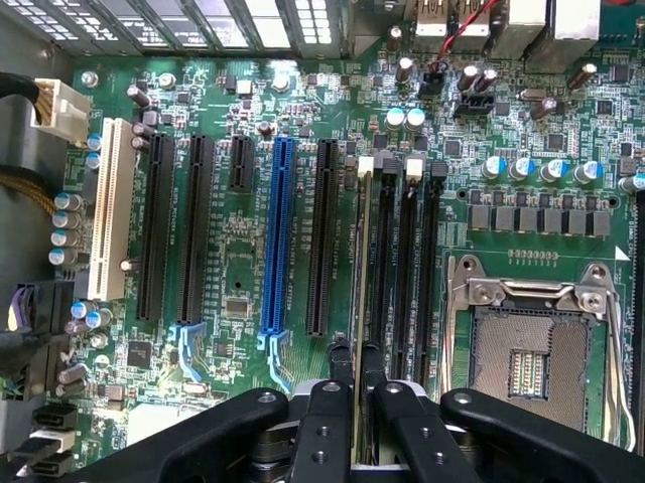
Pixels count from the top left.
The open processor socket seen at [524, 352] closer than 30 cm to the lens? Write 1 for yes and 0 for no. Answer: 1
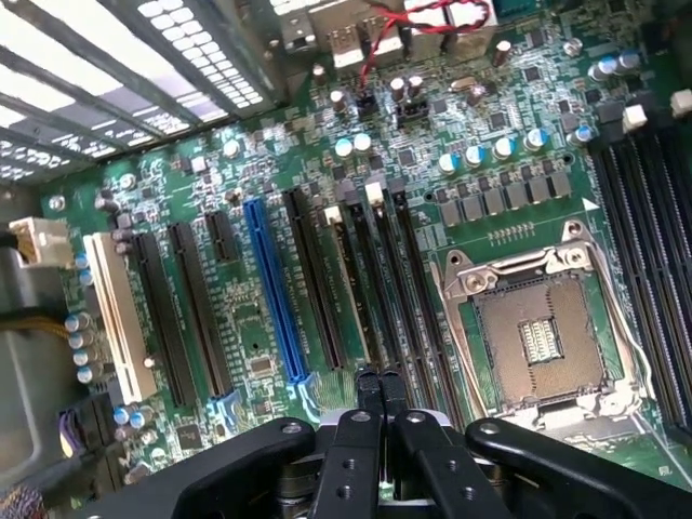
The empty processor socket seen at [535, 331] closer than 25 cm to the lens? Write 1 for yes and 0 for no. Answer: 1
